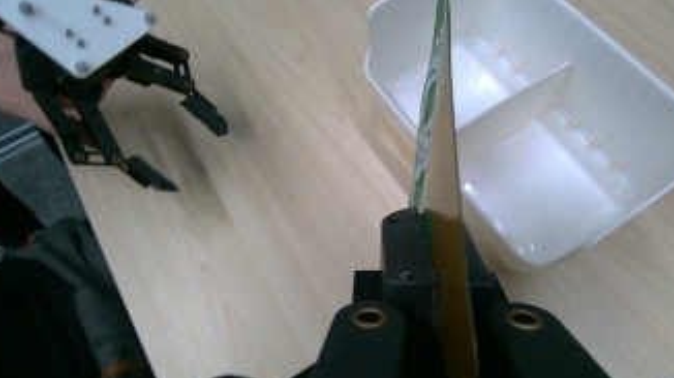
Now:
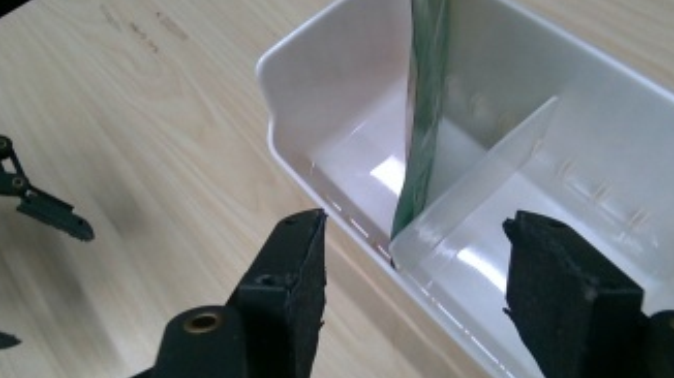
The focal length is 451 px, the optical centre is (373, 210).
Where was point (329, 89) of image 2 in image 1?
[410, 38]
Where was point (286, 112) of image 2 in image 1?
[379, 49]
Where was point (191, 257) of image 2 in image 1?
[290, 145]
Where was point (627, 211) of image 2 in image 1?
[610, 157]
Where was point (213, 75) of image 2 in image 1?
[316, 15]
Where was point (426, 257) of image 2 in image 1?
[461, 169]
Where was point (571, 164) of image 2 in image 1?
[577, 118]
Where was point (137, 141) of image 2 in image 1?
[253, 57]
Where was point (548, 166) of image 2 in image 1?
[561, 119]
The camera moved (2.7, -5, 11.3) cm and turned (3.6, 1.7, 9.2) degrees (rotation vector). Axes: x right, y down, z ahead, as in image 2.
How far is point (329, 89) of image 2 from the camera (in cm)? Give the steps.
In image 1: (410, 38)
Lens distortion: small
Without the rotation = (410, 38) rotated by (-3.6, -1.7, -9.2) degrees = (371, 67)
Shift in x = 371 - 329 = 42 px
Pixels from centre = 371 - 373 = -2 px
Depth = (focal length * move right - pixels from centre * move ahead) / shift = (451 * 2.7 - (-2) * 11.3) / 42 = (1217.7 - (-22.6)) / 42 = 1240.3 / 42 = 29.5 cm
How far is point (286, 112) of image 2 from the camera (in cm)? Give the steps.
In image 1: (379, 49)
Lens distortion: small
Without the rotation = (379, 49) rotated by (-3.6, -1.7, -9.2) degrees = (343, 82)
Shift in x = 343 - 286 = 57 px
Pixels from centre = 343 - 373 = -30 px
Depth = (focal length * move right - pixels from centre * move ahead) / shift = (451 * 2.7 - (-30) * 11.3) / 57 = (1217.7 - (-339)) / 57 = 1556.7 / 57 = 27.3 cm
